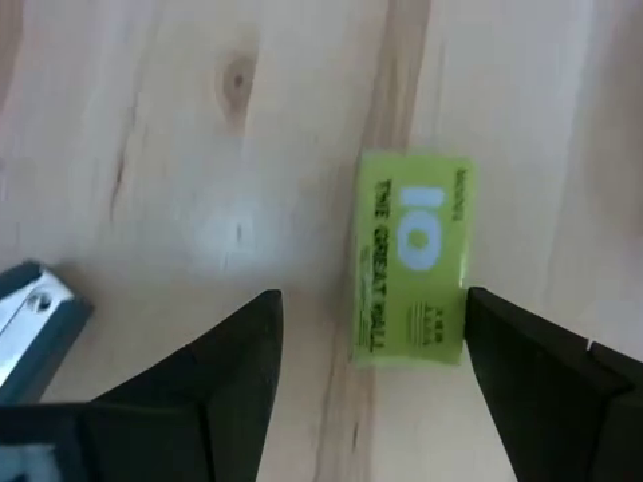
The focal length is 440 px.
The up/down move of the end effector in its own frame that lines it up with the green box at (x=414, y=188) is 3.1 cm up.
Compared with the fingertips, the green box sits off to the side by 0.6 cm to the right.
